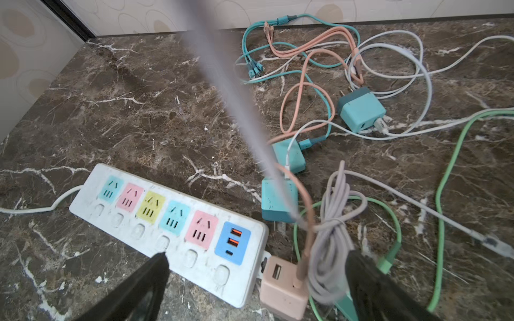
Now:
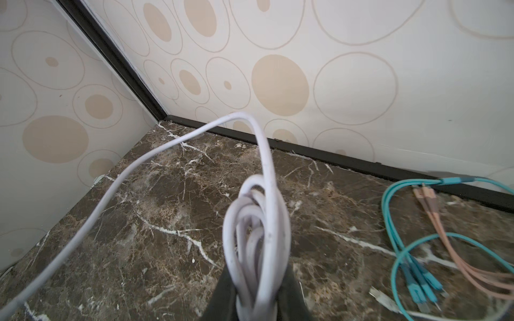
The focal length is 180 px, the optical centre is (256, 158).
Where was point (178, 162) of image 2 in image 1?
[110, 61]
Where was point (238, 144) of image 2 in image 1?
[157, 37]
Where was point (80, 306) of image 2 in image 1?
[53, 155]
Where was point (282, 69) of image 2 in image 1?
out of view
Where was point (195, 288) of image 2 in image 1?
[132, 117]
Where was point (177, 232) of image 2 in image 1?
[116, 98]
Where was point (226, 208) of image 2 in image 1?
[149, 75]
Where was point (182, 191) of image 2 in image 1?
[116, 77]
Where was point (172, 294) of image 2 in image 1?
[117, 125]
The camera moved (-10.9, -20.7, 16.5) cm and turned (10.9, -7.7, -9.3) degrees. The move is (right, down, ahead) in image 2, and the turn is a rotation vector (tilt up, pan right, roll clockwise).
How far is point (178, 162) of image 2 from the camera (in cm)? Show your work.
Match in image 1: (110, 61)
Lens distortion: small, but non-square pixels can throw off triangulation
Estimated depth ~ 40.7 cm
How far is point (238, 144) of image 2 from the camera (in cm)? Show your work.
Match in image 1: (157, 37)
Lens distortion: small, but non-square pixels can throw off triangulation
Estimated depth ~ 38.7 cm
